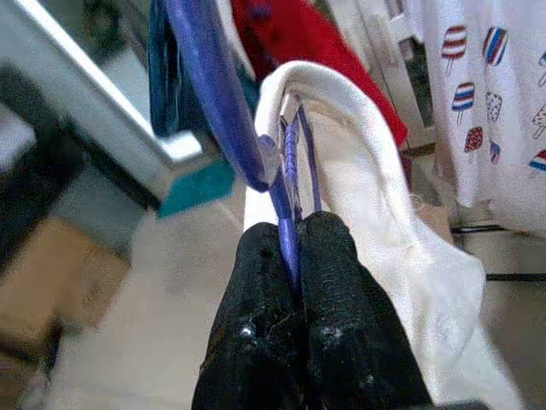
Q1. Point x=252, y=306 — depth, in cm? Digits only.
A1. 6

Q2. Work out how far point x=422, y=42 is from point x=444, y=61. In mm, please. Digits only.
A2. 62

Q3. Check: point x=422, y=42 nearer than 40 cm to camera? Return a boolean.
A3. False

